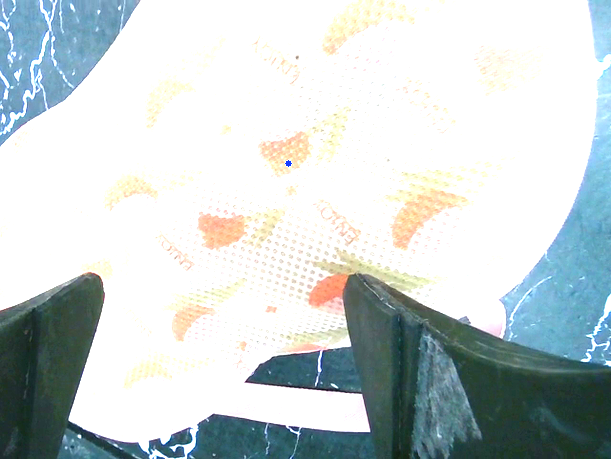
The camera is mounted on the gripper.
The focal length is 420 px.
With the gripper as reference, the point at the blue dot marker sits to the right.
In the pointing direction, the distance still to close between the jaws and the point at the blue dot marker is 41 mm.
